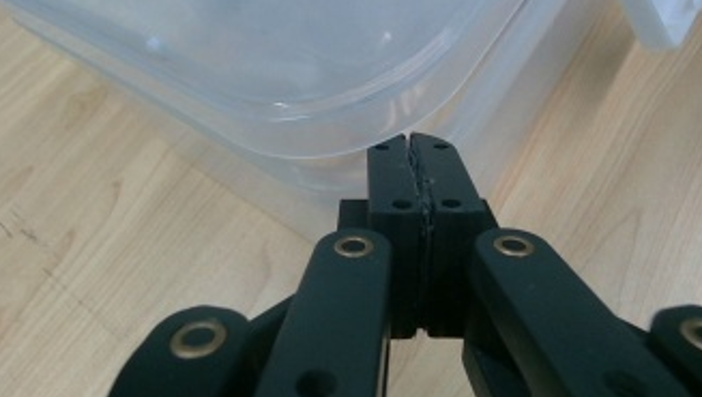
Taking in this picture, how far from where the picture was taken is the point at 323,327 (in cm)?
6.1

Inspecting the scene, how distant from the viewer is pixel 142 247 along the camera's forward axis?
0.768 feet

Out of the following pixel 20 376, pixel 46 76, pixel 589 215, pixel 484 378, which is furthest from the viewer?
pixel 46 76

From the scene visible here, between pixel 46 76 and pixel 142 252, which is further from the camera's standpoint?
pixel 46 76

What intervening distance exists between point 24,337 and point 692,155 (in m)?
0.315

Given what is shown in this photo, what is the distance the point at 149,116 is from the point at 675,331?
10.83 inches

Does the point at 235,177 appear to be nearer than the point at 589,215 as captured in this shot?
No

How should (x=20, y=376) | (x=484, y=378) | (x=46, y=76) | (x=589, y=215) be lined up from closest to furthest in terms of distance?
(x=484, y=378)
(x=589, y=215)
(x=20, y=376)
(x=46, y=76)

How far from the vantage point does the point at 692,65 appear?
21.5cm

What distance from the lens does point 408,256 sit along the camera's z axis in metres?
0.088

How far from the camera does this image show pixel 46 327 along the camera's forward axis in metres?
0.226

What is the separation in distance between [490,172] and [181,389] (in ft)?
0.593

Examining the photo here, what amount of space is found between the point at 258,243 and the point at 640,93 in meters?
0.196

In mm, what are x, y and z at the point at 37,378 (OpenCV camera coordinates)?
(-139, 80, 215)

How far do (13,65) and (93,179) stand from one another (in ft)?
0.428

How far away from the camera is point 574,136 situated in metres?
0.212

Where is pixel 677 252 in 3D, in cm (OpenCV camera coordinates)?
(13.1, 2.2, 18.1)

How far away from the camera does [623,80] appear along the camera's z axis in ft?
0.719

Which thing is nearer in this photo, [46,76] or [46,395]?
[46,395]

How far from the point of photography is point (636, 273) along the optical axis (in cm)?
18.1

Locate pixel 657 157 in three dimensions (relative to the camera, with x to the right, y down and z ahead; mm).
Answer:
(137, -18, 199)

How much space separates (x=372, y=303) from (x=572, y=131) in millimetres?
185

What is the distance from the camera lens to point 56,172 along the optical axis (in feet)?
0.878
